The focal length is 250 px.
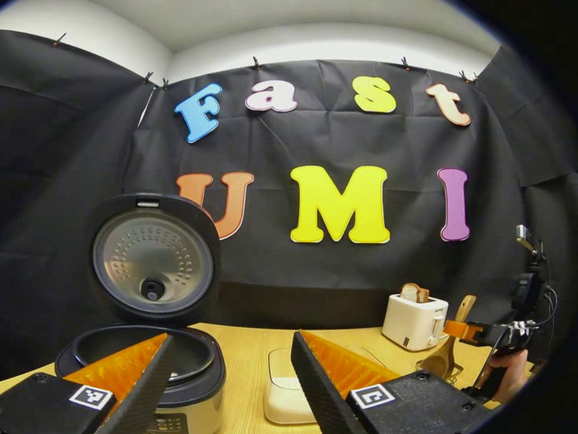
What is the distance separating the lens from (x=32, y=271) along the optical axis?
0.45 metres

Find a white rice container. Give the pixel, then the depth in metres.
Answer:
(285, 400), 0.246 metres

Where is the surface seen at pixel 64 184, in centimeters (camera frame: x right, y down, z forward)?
(-83.1, -16.9, 61.0)

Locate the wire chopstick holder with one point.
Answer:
[421,368]

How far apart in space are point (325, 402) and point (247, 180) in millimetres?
843

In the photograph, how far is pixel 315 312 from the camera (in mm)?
735

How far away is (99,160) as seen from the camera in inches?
30.30

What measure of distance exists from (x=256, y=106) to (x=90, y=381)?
3.532 ft

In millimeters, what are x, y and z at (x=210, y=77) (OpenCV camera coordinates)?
(-359, -858, 1031)

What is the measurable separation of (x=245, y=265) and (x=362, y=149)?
611mm

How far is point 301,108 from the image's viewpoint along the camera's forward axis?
34.73 inches

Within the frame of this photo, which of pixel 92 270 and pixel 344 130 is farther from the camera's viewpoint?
pixel 344 130

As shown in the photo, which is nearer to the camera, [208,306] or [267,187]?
[208,306]

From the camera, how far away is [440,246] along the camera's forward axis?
691 mm

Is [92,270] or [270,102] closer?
[92,270]

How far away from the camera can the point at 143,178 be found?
35.14 inches

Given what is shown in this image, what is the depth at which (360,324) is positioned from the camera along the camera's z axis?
727mm

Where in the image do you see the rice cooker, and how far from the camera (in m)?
[200, 406], 0.149 m

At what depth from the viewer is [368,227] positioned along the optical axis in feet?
2.44

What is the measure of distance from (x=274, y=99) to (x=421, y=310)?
1004mm
